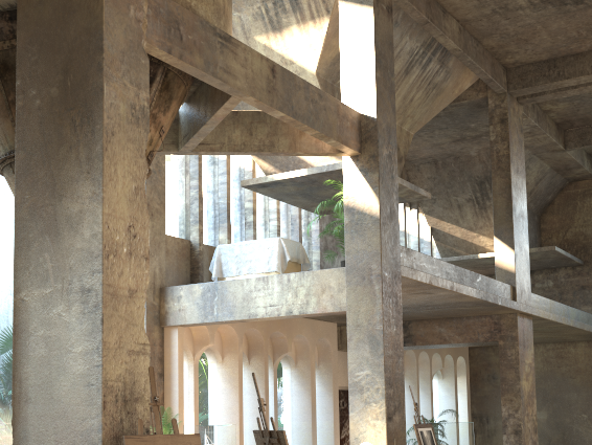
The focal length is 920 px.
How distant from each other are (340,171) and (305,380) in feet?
18.0

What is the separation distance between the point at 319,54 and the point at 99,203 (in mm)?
9668

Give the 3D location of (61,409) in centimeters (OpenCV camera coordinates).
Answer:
(-201, 160, 767)

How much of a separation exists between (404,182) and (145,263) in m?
10.9

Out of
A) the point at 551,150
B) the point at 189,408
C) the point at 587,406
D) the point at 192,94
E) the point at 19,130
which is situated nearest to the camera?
the point at 19,130

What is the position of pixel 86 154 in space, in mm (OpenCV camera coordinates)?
(-1824, -587, 8001)

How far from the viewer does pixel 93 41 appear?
818 cm

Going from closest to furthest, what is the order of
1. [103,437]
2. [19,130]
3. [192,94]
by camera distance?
[103,437]
[19,130]
[192,94]

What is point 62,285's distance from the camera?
25.9ft

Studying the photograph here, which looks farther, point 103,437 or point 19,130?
point 19,130

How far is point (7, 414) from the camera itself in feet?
170

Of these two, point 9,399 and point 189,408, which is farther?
point 9,399

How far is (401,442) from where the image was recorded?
13.9 meters

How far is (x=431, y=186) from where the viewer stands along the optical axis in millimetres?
27202

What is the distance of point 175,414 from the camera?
16.1 metres

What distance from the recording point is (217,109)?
40.5 ft

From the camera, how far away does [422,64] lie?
1939cm

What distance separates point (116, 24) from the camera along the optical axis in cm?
830

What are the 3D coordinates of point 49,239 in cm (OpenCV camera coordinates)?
(-218, 15, 807)

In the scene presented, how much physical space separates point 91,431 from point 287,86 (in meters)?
6.51

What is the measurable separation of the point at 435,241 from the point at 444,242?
0.26 meters

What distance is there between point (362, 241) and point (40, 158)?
22.5 ft
